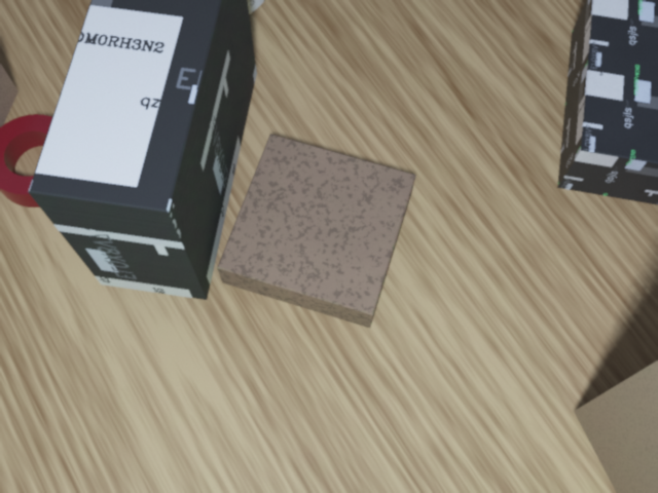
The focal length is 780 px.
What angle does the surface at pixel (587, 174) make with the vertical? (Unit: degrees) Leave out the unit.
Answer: 0
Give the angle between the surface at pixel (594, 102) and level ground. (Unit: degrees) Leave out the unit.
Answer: 0
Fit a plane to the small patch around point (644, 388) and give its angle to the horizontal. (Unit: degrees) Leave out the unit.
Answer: 90
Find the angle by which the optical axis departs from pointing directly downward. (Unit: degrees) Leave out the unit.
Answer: 22
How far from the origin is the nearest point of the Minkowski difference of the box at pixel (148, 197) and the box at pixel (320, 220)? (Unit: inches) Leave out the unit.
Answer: 0.3
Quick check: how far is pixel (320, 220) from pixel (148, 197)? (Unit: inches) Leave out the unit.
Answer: 5.2
